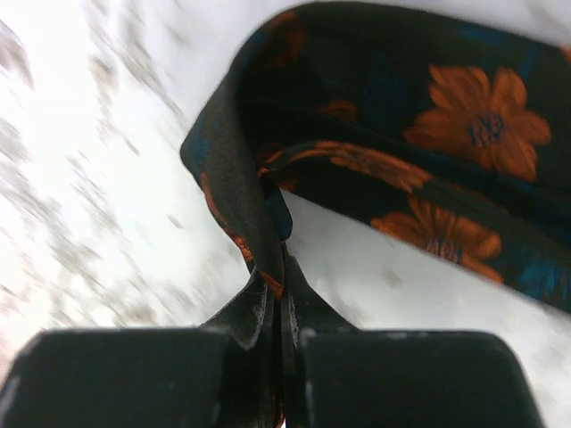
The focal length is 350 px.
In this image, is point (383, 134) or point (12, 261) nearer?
point (383, 134)

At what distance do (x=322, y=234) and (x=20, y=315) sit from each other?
224 millimetres

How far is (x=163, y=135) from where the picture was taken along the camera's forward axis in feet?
0.49

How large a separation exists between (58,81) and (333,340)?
17.5 cm

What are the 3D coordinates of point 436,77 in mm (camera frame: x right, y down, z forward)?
(44, -39, 99)

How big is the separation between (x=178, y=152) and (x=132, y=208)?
0.04 metres

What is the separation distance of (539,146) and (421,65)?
1.60 inches

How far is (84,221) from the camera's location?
0.598 feet

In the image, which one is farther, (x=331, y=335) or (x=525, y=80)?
(x=525, y=80)

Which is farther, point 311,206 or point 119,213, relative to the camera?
point 119,213

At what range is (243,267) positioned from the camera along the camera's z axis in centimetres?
16.2

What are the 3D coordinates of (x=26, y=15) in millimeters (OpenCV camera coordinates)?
(-109, -84, 146)

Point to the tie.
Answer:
(419,160)

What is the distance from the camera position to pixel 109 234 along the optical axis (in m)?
0.18

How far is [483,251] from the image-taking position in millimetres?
112

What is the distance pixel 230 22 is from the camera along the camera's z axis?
122 millimetres

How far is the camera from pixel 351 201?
12.6 cm

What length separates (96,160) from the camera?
0.538 ft
